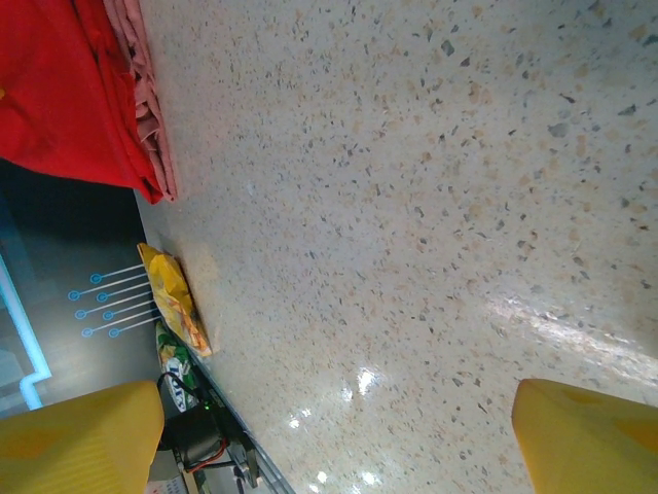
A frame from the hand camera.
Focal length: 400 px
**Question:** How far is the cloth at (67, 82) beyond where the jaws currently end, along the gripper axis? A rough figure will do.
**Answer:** Roughly 33 centimetres.

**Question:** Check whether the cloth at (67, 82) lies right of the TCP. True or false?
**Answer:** False.

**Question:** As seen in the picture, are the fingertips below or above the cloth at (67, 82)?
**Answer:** Below.

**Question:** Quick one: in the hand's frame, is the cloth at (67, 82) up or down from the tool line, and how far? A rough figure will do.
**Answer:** 5 centimetres up.

